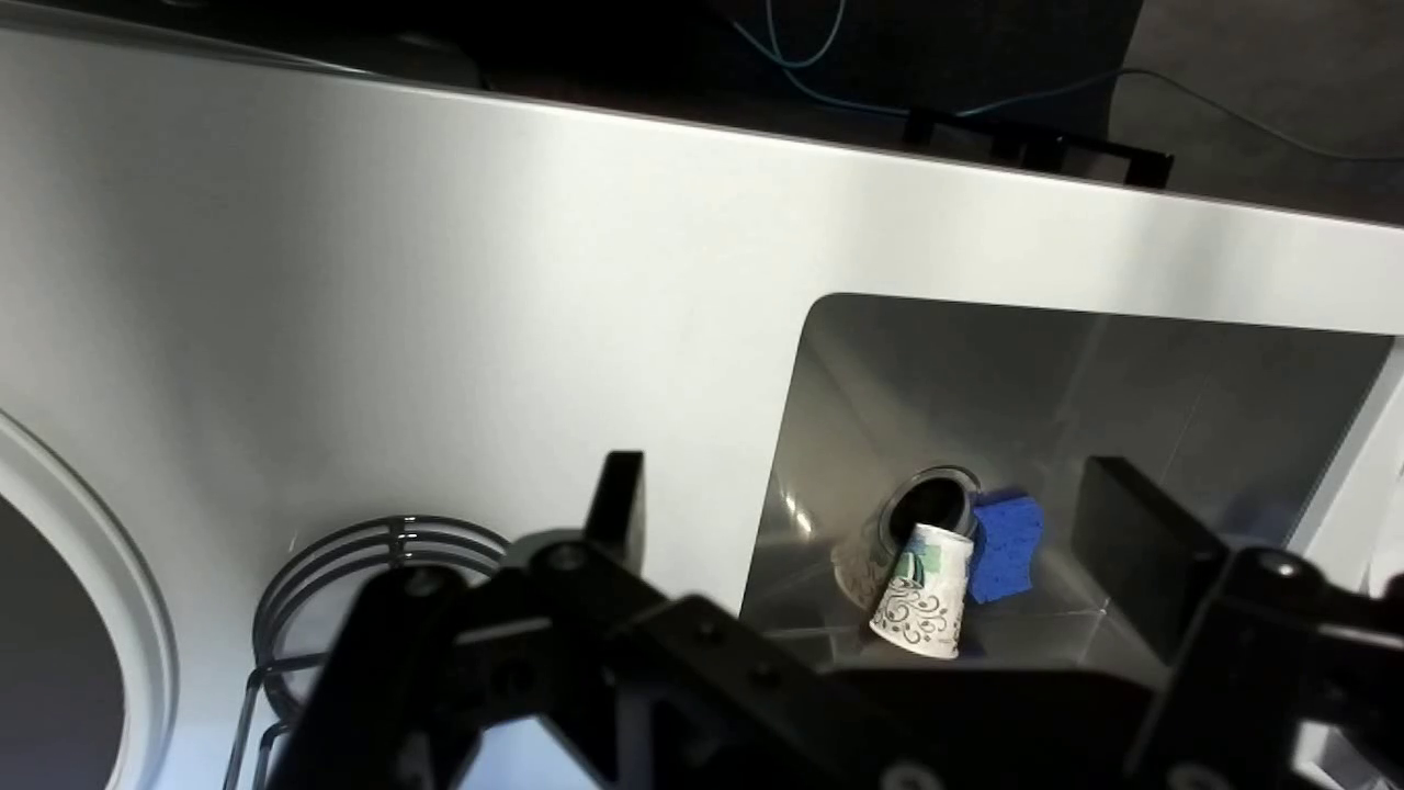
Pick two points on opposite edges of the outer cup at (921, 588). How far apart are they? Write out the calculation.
Real size ≈ 7.4 cm
Endpoints: (890, 579), (962, 600)
Size in the image = sqrt((962 - 890)^2 + (600 - 579)^2) = 75 px
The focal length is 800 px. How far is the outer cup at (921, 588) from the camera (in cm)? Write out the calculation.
Distance = focal length * real size / size in the image = 800 * 7.4 / 75 = 78.9 cm
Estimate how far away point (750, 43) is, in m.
1.399
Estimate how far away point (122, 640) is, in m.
0.416
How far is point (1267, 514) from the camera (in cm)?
78.4
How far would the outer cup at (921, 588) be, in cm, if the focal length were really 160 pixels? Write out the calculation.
Distance = focal length * real size / size in the image = 160 * 7.4 / 75 = 15.8 cm
